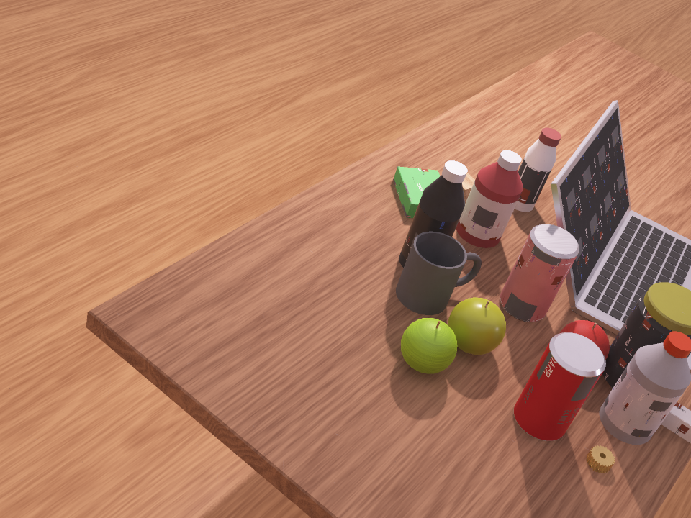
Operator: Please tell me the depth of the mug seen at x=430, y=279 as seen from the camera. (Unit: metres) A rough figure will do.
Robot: around 1.2 m
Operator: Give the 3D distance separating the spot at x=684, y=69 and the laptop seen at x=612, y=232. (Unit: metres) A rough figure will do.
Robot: around 2.4 m
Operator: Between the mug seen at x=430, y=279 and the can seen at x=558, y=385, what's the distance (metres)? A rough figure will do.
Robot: around 0.2 m
